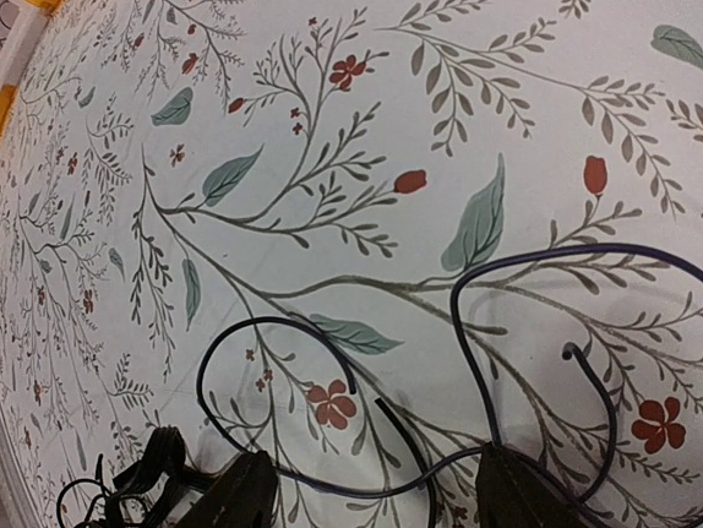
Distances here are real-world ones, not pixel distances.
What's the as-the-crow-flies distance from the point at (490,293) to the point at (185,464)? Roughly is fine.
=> approximately 0.14 m
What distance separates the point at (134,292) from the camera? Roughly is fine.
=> approximately 0.18 m
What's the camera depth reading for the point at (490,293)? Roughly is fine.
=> approximately 0.10 m
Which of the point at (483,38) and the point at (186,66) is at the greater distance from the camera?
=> the point at (186,66)
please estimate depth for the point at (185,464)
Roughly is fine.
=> approximately 0.15 m
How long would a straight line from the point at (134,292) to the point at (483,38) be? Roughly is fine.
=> approximately 0.17 m
